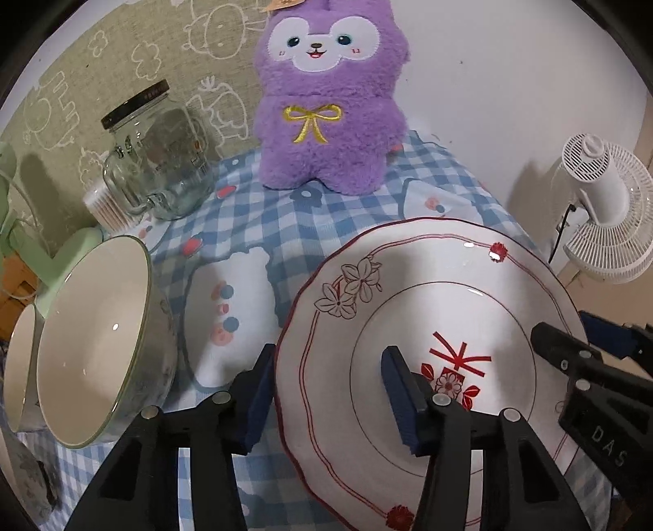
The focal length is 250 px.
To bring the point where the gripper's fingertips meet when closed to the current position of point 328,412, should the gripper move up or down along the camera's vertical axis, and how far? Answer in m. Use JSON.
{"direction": "down", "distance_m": 0.021}

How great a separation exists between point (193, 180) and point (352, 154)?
0.16 meters

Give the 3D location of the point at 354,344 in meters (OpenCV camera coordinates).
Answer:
(0.013, 0.030, 0.127)

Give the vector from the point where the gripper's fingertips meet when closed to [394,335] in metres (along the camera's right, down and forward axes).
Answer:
(0.036, -0.007, 0.002)

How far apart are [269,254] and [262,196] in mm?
78

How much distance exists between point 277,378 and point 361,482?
0.06 metres

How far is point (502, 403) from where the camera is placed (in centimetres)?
10.4

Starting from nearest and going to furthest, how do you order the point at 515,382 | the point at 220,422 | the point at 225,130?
the point at 220,422 → the point at 515,382 → the point at 225,130

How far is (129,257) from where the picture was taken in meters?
0.11

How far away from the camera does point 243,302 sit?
0.16m

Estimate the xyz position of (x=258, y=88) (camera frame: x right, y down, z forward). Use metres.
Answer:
(-0.079, -0.218, 0.206)

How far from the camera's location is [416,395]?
0.08 meters

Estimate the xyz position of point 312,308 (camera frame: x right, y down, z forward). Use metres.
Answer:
(-0.008, 0.011, 0.119)

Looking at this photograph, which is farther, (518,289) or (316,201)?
(316,201)

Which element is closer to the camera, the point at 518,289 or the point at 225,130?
the point at 518,289

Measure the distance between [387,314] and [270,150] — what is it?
0.16 metres

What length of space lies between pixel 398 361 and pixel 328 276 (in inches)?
2.15

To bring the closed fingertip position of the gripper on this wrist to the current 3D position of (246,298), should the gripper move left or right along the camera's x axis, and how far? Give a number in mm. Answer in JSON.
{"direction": "left", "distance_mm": 55}

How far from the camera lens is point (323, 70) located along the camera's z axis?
0.13 metres

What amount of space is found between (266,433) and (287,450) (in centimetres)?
3.9

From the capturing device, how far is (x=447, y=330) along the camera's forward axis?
0.13 meters

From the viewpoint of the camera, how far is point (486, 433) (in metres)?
0.06

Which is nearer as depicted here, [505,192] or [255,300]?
[255,300]

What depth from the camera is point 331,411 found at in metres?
0.10

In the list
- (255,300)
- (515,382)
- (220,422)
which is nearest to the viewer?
(220,422)

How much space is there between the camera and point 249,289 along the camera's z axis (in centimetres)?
16.3

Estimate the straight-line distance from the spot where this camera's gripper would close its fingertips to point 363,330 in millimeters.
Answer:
22
